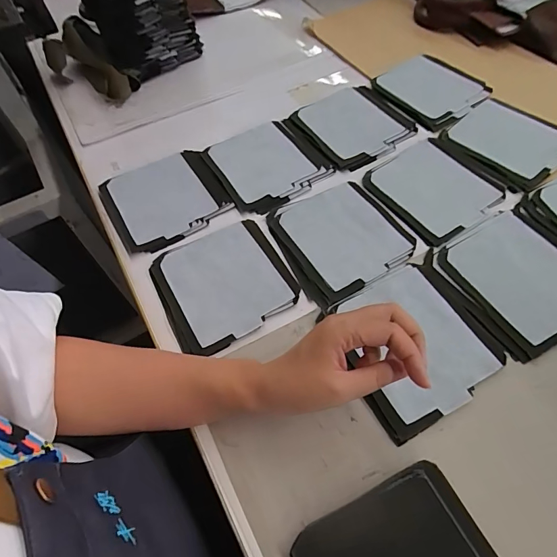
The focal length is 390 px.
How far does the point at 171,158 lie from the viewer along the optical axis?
533 millimetres

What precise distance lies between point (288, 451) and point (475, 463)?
0.155m

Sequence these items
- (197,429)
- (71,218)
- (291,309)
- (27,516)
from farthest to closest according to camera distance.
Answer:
(71,218)
(291,309)
(197,429)
(27,516)

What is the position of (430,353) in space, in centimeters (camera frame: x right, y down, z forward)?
(14.1, 7.0, 36.2)

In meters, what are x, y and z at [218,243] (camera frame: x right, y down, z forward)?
(-0.070, -0.041, 0.450)

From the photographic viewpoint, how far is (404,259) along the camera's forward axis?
1.398 feet

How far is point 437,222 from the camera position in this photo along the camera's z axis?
0.445 metres

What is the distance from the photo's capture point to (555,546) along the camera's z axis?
292mm

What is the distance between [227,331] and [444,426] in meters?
0.214

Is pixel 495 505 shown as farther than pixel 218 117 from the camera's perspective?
No

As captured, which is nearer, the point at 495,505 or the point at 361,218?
the point at 495,505

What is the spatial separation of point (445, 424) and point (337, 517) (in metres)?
0.120

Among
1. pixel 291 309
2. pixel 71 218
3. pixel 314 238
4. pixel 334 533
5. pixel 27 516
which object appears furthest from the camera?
pixel 71 218

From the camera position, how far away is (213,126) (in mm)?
566

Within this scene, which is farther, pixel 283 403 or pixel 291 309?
pixel 291 309

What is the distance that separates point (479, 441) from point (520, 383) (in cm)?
6.6

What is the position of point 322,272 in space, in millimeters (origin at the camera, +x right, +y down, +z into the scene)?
(48, -7, 424)

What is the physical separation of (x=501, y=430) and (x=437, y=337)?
9.2 cm

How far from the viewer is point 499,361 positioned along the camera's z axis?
1.173ft

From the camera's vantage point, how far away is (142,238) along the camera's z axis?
1.491 ft

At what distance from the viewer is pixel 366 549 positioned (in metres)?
0.283

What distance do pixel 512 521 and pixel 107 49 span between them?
2.562ft

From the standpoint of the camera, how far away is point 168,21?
60.5 cm
